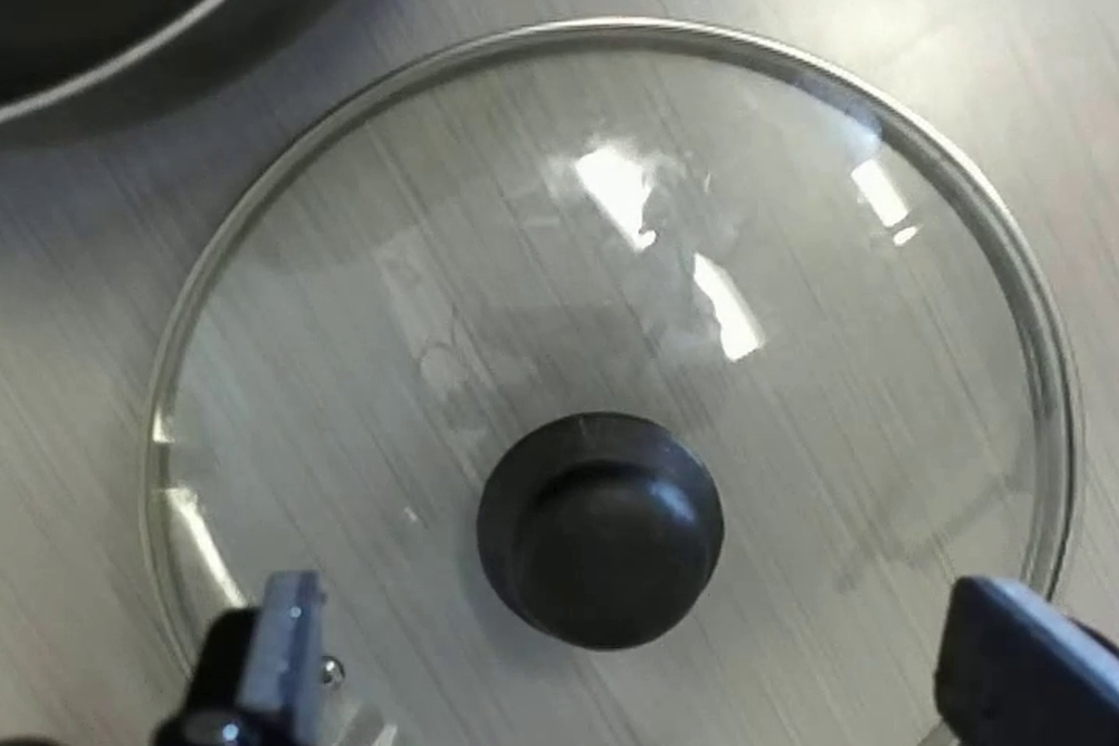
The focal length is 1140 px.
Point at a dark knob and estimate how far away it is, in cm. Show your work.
Location: (600, 500)
Edge pixels: (512, 446), (686, 612)
Apparent size = sqrt((686 - 512)^2 + (612 - 446)^2) = 240 px
Actual size: about 5.9 cm
Distance from the camera = focal length * actual size / apparent size = 1140 * 5.9 / 240 = 28.0 cm
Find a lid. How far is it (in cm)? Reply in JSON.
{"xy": [614, 379], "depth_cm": 31.3}
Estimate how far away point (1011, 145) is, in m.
0.290
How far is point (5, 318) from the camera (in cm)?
32.6
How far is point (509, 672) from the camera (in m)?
0.337
